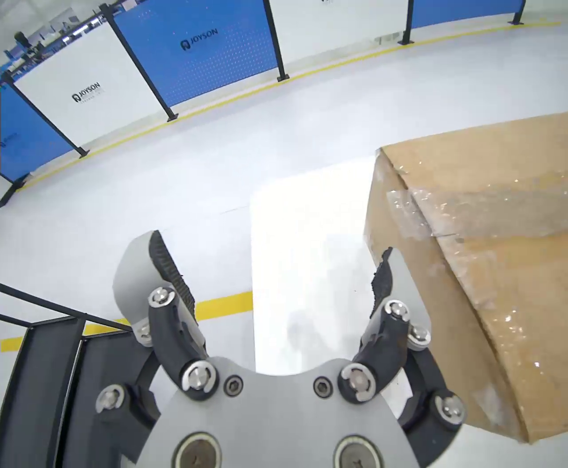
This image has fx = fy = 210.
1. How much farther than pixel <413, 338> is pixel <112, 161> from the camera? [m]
2.29
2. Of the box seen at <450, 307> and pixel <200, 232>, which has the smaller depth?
box seen at <450, 307>
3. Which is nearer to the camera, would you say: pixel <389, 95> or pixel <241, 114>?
pixel <389, 95>
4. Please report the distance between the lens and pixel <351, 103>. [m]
1.76
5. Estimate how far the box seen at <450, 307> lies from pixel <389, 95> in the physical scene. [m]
2.14
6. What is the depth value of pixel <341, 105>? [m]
1.78
